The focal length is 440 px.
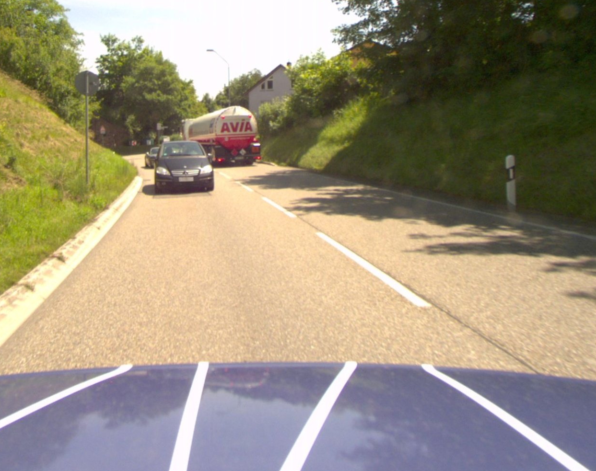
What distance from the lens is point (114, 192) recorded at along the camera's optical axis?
35.1 ft

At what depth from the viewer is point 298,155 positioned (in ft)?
80.1

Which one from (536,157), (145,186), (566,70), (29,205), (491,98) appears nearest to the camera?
(29,205)

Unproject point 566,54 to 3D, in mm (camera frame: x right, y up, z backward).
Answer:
(7327, 5186, -13419)

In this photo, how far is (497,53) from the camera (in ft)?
49.5

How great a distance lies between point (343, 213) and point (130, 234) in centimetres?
456

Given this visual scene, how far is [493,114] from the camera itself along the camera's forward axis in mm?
13505

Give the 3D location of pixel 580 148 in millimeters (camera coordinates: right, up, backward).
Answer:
(5533, 1879, -10132)

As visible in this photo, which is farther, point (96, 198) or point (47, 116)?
point (47, 116)

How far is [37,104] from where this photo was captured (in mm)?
17988

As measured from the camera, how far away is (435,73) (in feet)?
57.1

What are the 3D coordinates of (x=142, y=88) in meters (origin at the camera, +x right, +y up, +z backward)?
(-18.95, 17.48, -48.23)

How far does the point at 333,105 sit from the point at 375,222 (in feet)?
60.4

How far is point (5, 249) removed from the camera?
17.4ft

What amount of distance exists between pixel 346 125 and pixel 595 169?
1385cm

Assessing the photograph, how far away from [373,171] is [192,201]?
23.9 feet

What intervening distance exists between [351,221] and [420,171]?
225 inches

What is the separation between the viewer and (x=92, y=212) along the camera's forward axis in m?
8.03

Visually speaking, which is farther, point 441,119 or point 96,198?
point 441,119

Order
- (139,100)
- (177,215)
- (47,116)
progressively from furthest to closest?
(139,100), (47,116), (177,215)

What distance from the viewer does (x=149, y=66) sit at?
48404mm

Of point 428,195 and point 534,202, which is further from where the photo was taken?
point 428,195

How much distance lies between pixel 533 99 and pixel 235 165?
52.8 feet
